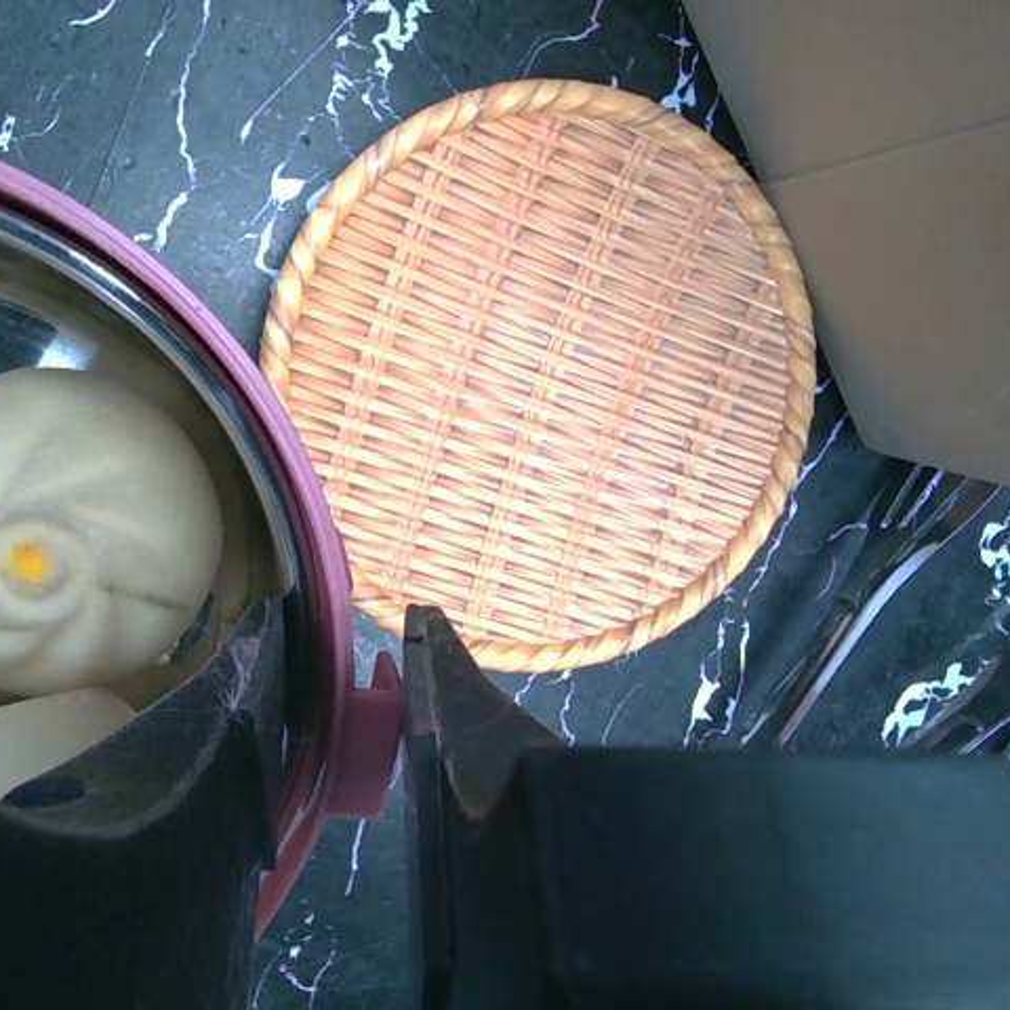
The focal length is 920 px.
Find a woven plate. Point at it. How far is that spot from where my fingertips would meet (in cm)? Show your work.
Where the fingertips would meet: at (348, 622), depth ≈ 14.9 cm
Woven plate: at (541, 348), depth ≈ 28.7 cm
Ahead = object depth - fingertip depth = 28.7 - 14.9 = 13.8 cm
Right of the fingertips ≈ 5.3 cm
Down from the fingertips ≈ -7.0 cm
Total distance = √(ahead² + right² + down²) = √(13.8² + 5.3² + (-7.0)²) = 16.4 cm
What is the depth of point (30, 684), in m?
0.152
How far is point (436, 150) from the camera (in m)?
0.259
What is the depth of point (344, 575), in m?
0.130
